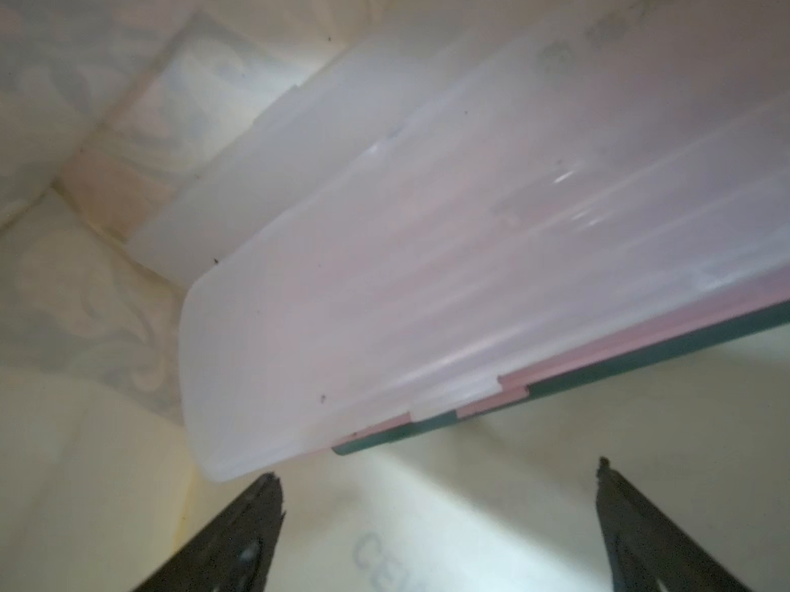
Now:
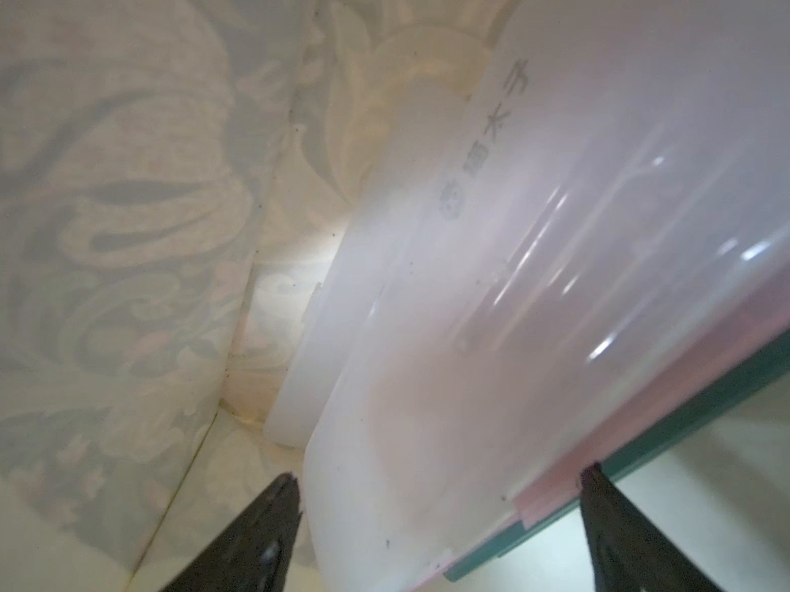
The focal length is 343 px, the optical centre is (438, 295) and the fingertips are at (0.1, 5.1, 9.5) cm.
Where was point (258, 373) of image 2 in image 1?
[135, 170]
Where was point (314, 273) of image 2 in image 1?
[281, 75]
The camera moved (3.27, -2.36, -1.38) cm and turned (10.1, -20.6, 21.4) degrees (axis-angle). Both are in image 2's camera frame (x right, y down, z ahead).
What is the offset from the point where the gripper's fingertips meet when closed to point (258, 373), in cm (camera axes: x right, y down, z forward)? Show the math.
In image 1: (135, 170)
Lens distortion: small, but non-square pixels can throw off triangulation
Depth by eye ~ 19.5 cm
Right of the camera ~ -10.3 cm
Down from the camera ~ 4.2 cm
Offset = (right, down, depth) - fingertips = (-10.3, 4.2, 19.5) - (0.1, 5.1, 9.5) = (-10.4, -0.9, 10.0) cm
Would closing now pinch that exact spot? no
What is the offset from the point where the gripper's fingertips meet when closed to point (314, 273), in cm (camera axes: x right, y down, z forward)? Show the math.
In image 1: (281, 75)
Lens distortion: small, but non-square pixels can throw off triangulation
Depth by eye ~ 15.9 cm
Right of the camera = (x - centre x) * depth / focal length = (314 - 438) * 15.9 / 343 = -5.7 cm
Down from the camera = (y - centre y) * depth / focal length = (273 - 295) * 15.9 / 343 = -1.0 cm
Offset = (right, down, depth) - fingertips = (-5.7, -1.0, 15.9) - (0.1, 5.1, 9.5) = (-5.8, -6.1, 6.4) cm
Would closing now pinch that exact spot? no
